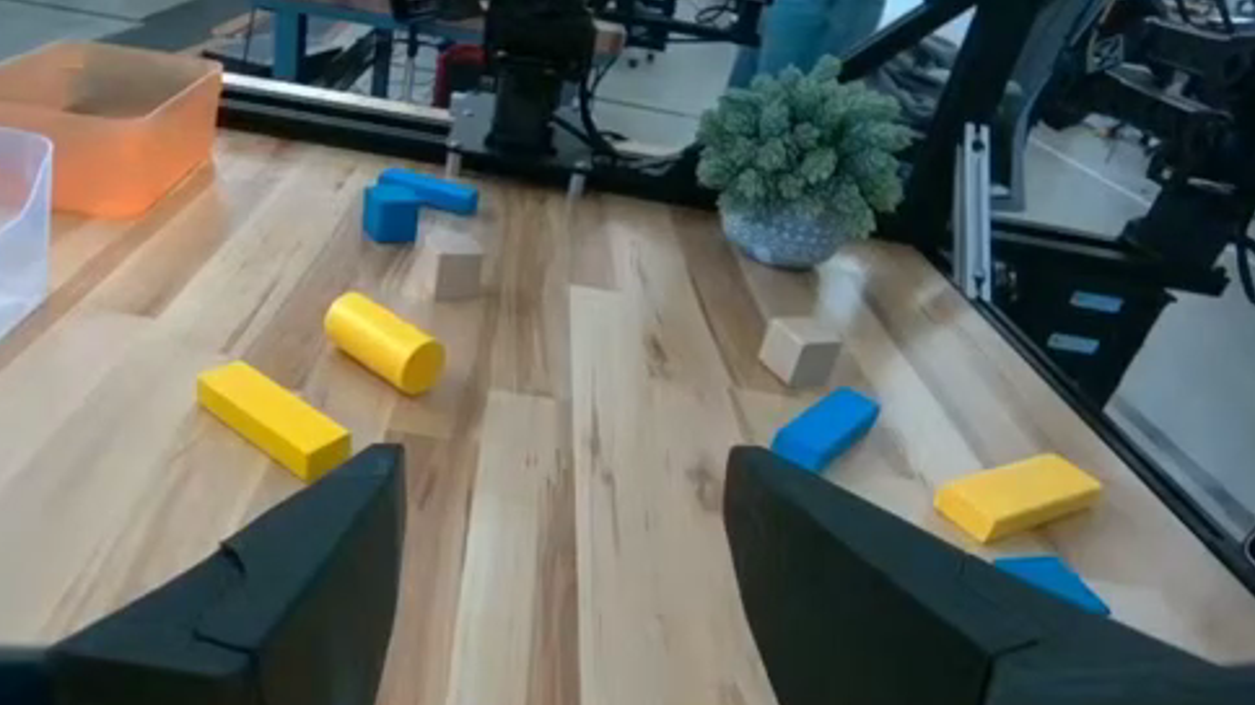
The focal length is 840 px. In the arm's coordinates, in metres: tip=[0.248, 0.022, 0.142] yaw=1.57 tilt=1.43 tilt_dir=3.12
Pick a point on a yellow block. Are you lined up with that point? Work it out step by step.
Yellow block: at (252, 403)
Spot straight below the gripper: below the picture
Error right in the picture ≈ -0.100 m
Error up in the picture ≈ 0.223 m
Picture right, in the arm's axes = (cos(yaw), sin(yaw)) = (cos(1.57), sin(1.57)) = (0.001, 1.000)
Picture up, in the arm's axes = (-sin(yaw), cos(yaw)) = (-1.000, 0.001)
Move = error right · picture right + error up · picture up = -0.100 · (0.001, 1.000) + 0.223 · (-1.000, 0.001) = (-0.223, -0.100) m
New position = tip + move = (0.248, 0.022) + (-0.223, -0.100) = (0.025, -0.078) m
Distance to move = √((-0.223)² + (-0.100)²) = 0.244 m
Lined up (within 0.02 m)? 0.244 ≥ 0.02, so no
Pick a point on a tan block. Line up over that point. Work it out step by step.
Tan block: at (799, 351)
Spot straight below the gripper: below the picture
Error right in the picture ≈ 0.180 m
Error up in the picture ≈ 0.331 m
Picture right, in the arm's axes = (cos(yaw), sin(yaw)) = (cos(1.57), sin(1.57)) = (0.001, 1.000)
Picture up, in the arm's axes = (-sin(yaw), cos(yaw)) = (-1.000, 0.001)
Move = error right · picture right + error up · picture up = 0.180 · (0.001, 1.000) + 0.331 · (-1.000, 0.001) = (-0.331, 0.180) m
New position = tip + move = (0.248, 0.022) + (-0.331, 0.180) = (-0.083, 0.202) m
Distance to move = √((-0.331)² + 0.180²) = 0.377 m
Already lined up (within 0.02 m)? 0.377 ≥ 0.02, so no
